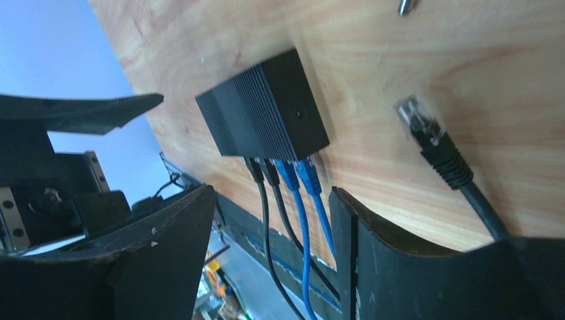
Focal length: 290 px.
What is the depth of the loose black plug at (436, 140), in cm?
11.2
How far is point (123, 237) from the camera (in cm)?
8.0
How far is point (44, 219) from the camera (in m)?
0.203
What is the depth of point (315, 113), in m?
0.181
